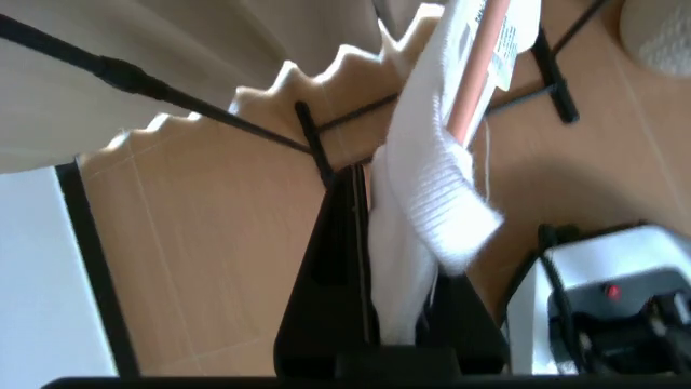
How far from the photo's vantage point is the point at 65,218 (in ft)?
4.504

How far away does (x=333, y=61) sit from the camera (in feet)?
3.946

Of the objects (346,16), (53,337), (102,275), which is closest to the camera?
(346,16)

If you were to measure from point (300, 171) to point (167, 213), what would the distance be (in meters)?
0.575

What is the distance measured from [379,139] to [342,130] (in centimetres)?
13.2

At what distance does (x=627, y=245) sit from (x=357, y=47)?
0.914 m

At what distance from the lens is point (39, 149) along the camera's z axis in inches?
47.89

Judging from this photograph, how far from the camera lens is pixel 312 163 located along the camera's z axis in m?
1.245

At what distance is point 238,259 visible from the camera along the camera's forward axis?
4.268 feet

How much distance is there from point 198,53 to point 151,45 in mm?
109

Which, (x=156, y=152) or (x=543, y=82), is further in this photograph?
(x=156, y=152)

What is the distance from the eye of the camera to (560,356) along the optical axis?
0.860 m

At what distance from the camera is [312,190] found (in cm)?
124.4

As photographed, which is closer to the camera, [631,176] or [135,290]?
[631,176]

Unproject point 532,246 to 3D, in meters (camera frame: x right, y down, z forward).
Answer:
(0.567, 0.159, 1.074)

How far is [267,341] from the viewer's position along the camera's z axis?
49.42 inches

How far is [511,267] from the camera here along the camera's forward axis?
108.4cm

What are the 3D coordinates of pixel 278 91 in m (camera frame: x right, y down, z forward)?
(-0.242, -0.372, 1.282)

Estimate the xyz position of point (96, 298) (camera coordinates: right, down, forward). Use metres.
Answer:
(-0.935, 0.393, 1.326)

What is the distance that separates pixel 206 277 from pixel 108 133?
0.654m

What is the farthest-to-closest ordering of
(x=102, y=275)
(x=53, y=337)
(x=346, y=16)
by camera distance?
(x=102, y=275) > (x=53, y=337) > (x=346, y=16)

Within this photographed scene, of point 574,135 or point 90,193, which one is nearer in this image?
point 574,135

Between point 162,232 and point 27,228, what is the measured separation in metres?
0.433
